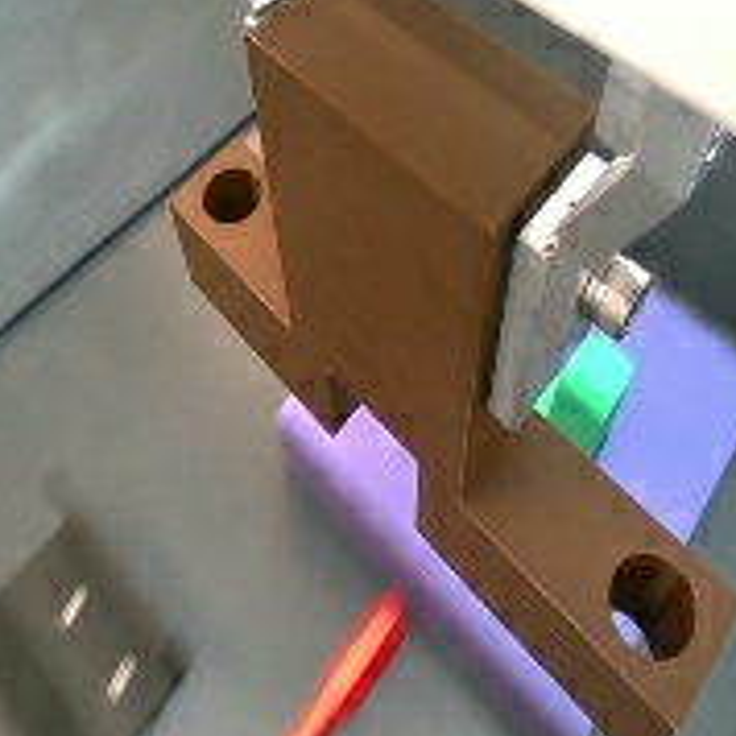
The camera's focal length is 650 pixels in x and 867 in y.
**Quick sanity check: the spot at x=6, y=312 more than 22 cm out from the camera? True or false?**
true

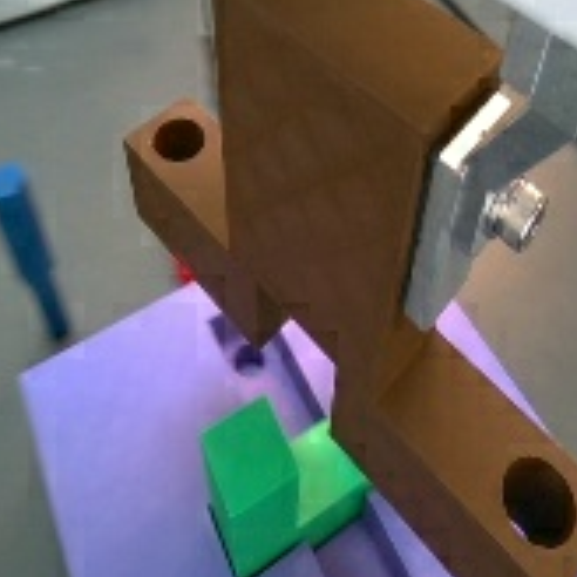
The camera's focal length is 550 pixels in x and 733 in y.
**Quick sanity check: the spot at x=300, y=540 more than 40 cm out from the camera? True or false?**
false

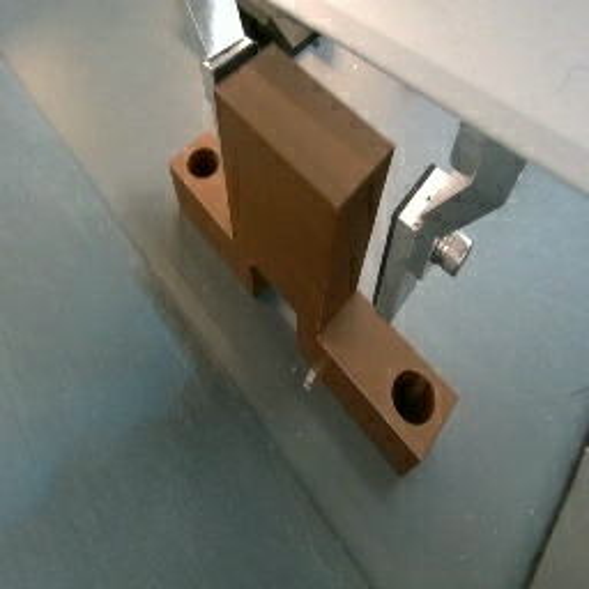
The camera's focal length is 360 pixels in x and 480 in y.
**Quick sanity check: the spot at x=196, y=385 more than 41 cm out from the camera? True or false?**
false

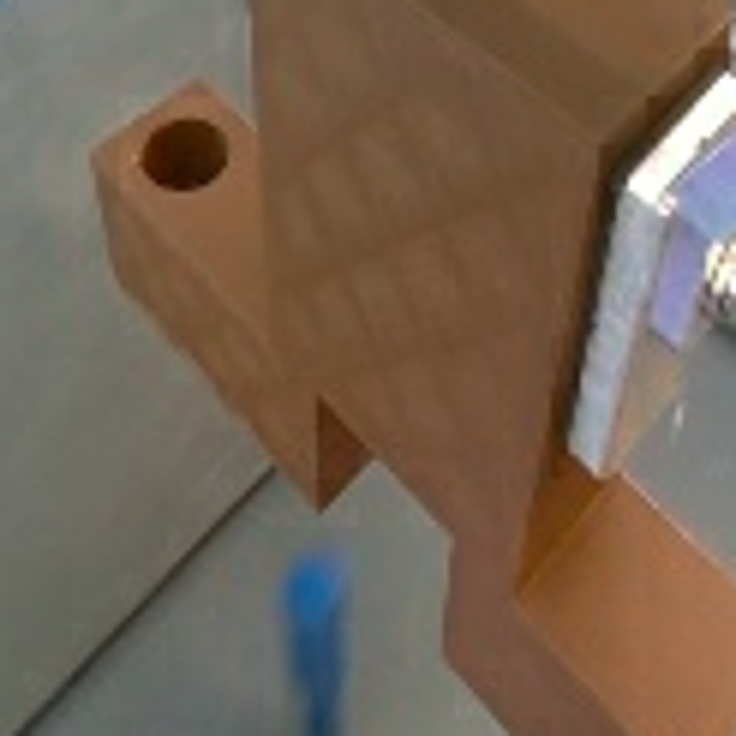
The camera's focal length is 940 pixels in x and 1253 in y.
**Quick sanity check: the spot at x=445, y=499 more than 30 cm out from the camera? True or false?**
false

